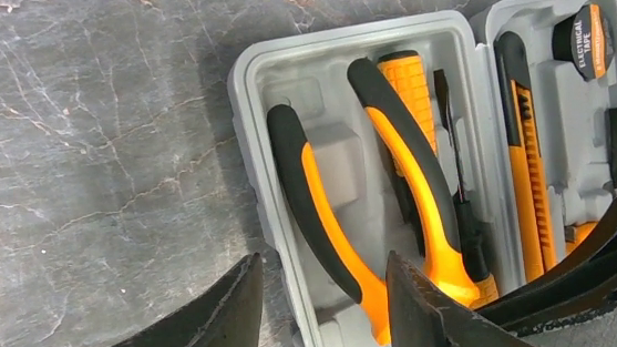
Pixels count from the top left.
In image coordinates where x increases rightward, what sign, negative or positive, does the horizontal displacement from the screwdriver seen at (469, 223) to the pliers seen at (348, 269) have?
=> negative
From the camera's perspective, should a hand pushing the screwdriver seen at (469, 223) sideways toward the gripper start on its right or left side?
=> right
